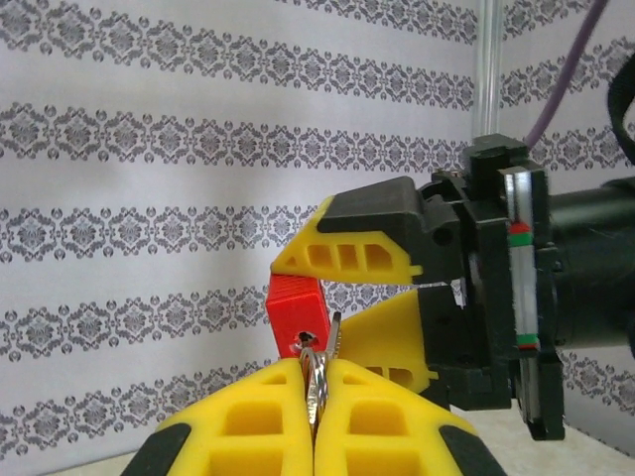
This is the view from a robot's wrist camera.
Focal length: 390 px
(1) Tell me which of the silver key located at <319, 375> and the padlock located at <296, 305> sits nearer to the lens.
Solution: silver key
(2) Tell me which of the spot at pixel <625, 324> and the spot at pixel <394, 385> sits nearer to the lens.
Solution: spot at pixel <394, 385>
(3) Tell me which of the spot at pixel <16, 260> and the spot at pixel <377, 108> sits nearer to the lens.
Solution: spot at pixel <16, 260>
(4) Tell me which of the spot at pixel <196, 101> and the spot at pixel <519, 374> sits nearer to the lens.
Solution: spot at pixel <519, 374>
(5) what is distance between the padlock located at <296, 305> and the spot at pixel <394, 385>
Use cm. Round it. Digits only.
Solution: 6
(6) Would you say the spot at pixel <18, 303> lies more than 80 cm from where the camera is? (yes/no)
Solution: no
